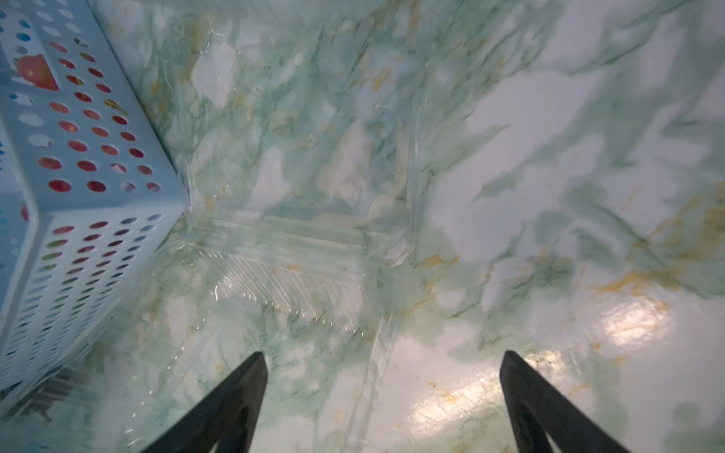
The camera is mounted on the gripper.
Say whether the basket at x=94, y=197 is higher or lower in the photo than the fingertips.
Higher.

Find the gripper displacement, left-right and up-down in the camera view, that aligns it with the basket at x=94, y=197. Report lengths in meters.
0.181 m to the left, then 0.029 m up.

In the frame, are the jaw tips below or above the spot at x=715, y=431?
Above.

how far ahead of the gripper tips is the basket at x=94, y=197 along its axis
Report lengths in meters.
0.086 m.

